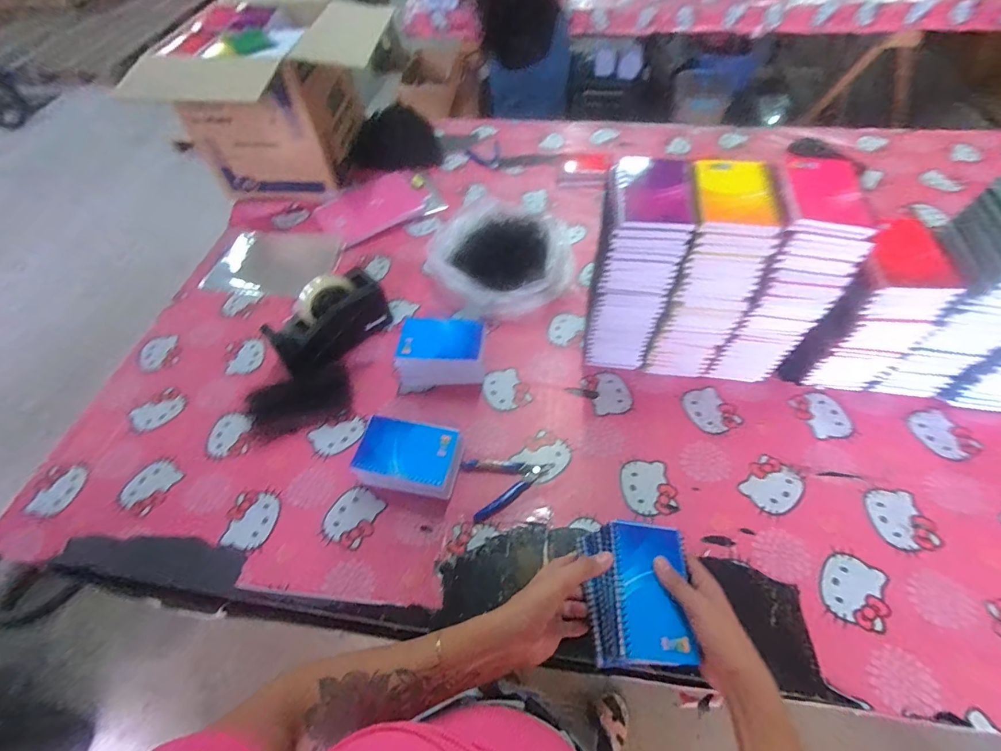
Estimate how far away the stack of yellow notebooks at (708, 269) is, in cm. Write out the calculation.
Edge pixels: (746, 161), (694, 376)
Physical span across the line of sight ≈ 31.7 cm
Span in the image = √((746 - 694)² + (376 - 161)²) = 221 px
Focal length ≈ 430 px
Distance from the camera = focal length × physical span / span in the image = 430 × 31.7 / 221 = 61.7 cm
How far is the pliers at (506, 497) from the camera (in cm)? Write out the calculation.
Edge pixels: (460, 464), (548, 465)
Physical span across the line of sight ≈ 12.4 cm
Span in the image = √((548 - 460)² + (465 - 464)²) = 88 px
Distance from the camera = focal length × physical span / span in the image = 430 × 12.4 / 88 = 60.6 cm
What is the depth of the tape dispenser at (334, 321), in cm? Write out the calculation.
Edge pixels: (280, 360), (381, 286)
Physical span across the line of sight ≈ 21.1 cm
Span in the image = √((381 - 280)² + (360 - 286)²) = 125 px
Distance from the camera = focal length × physical span / span in the image = 430 × 21.1 / 125 = 72.6 cm
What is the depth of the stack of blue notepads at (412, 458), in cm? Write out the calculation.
Edge pixels: (357, 447), (459, 466)
Physical span across the line of sight ≈ 14.4 cm
Span in the image = √((459 - 357)² + (466 - 447)²) = 104 px
Distance from the camera = focal length × physical span / span in the image = 430 × 14.4 / 104 = 59.5 cm
